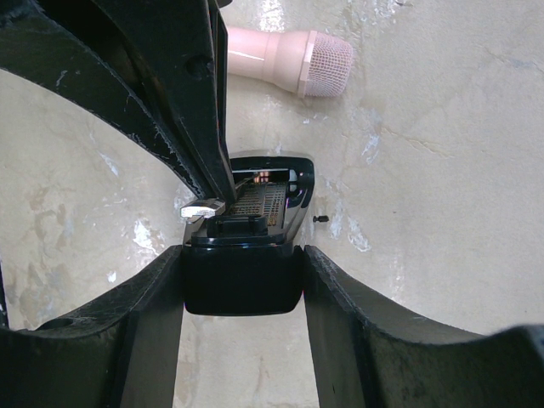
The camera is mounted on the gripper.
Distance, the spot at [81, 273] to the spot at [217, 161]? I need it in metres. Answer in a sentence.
It comes to 0.251 m.

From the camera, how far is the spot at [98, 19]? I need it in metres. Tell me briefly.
0.090 m, roughly.

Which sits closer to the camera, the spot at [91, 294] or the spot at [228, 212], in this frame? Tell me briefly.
The spot at [228, 212], by the look of it.

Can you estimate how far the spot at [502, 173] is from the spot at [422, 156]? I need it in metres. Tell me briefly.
About 0.066 m.

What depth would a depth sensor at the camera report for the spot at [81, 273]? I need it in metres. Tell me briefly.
Somewhere near 0.324 m.

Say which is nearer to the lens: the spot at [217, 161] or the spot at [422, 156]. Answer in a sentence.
It looks like the spot at [217, 161] is nearer.

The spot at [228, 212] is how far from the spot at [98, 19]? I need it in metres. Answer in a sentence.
My estimate is 0.084 m.

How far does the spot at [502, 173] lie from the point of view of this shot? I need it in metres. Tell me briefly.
About 0.314 m.

